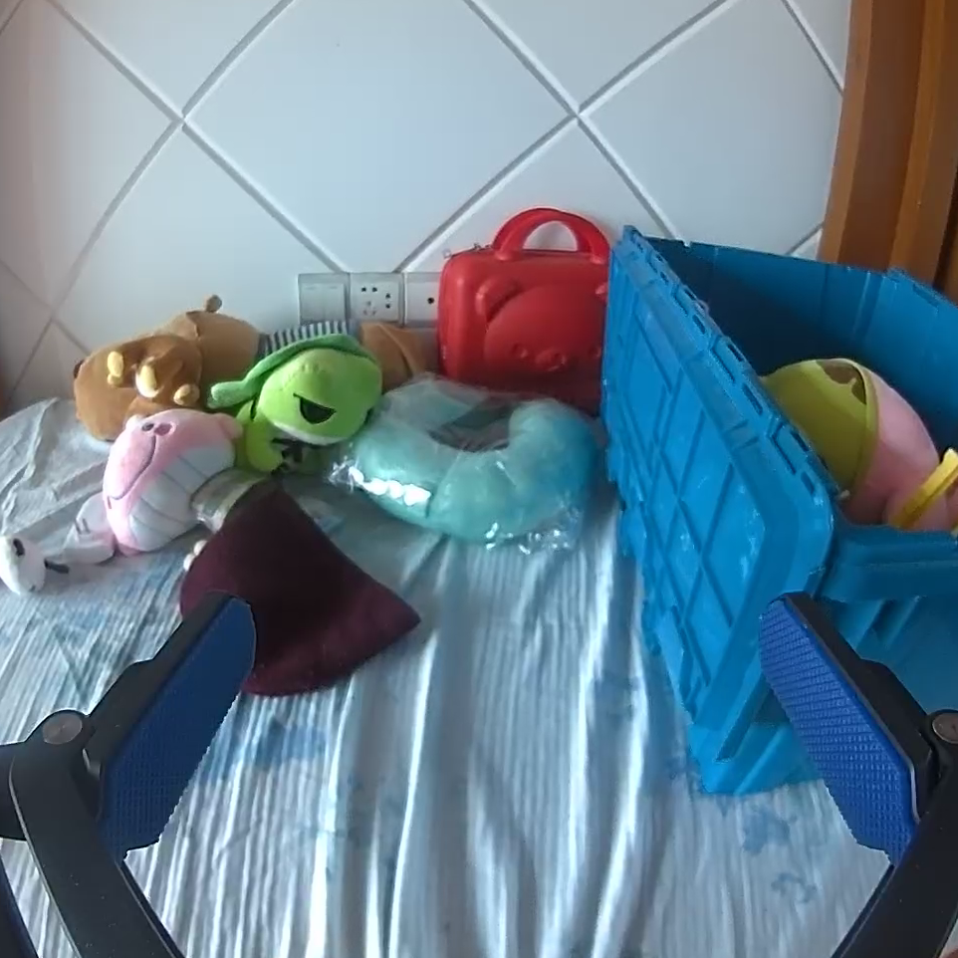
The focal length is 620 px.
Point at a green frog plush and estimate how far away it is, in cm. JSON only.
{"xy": [308, 394], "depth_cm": 59.6}
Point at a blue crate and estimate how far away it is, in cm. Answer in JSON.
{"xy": [733, 520], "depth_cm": 29.6}
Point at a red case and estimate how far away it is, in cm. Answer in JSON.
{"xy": [518, 314], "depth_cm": 79.9}
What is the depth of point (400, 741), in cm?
42.7
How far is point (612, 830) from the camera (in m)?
0.365
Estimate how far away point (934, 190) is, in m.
0.782
